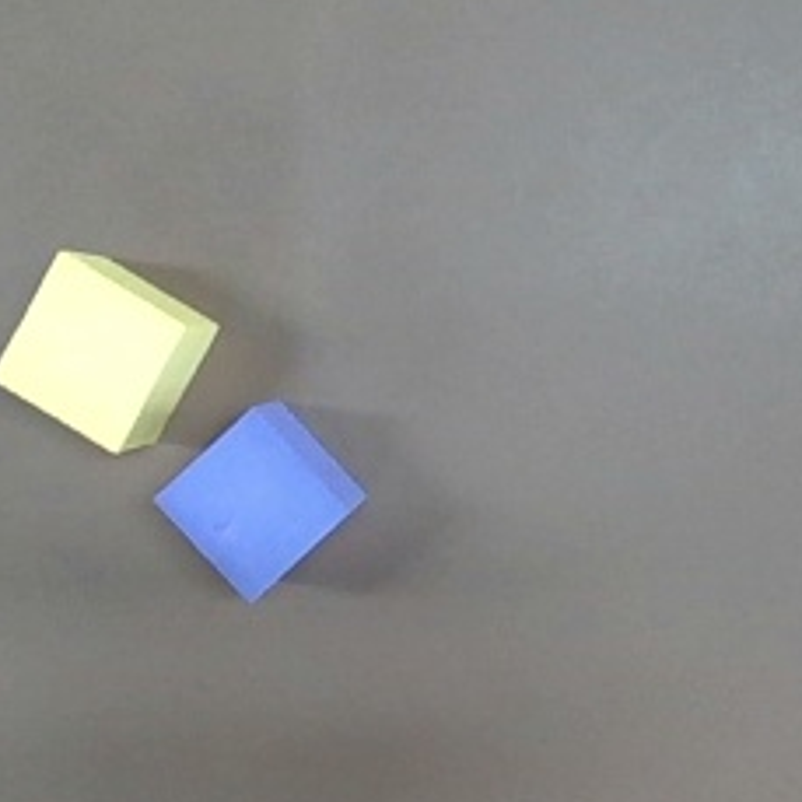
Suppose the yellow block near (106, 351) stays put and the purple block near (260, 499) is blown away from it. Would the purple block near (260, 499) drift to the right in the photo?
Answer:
Yes
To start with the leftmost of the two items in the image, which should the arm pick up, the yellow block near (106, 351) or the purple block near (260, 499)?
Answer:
The yellow block
